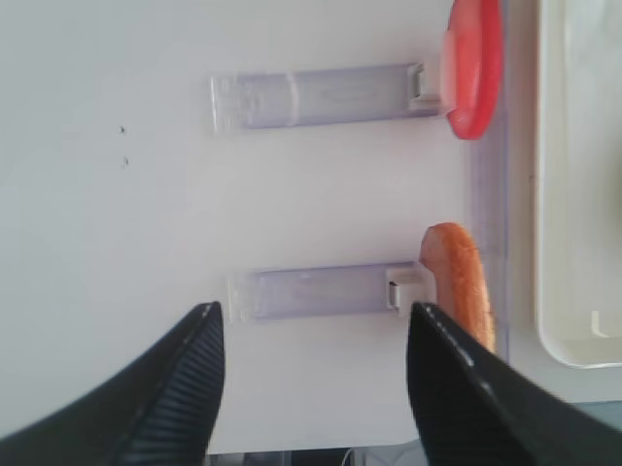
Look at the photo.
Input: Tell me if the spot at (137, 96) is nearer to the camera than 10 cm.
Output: No.
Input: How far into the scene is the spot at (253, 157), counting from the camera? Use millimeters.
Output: Somewhere near 313 mm.
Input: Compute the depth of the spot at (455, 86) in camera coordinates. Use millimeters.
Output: It's roughly 252 mm from the lens.
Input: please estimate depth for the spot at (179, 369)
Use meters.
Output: Depth: 0.085 m.
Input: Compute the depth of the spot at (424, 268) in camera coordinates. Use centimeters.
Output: It's roughly 28.5 cm from the lens.
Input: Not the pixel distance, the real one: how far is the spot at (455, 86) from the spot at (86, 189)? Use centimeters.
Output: I'd say 23.9 cm.
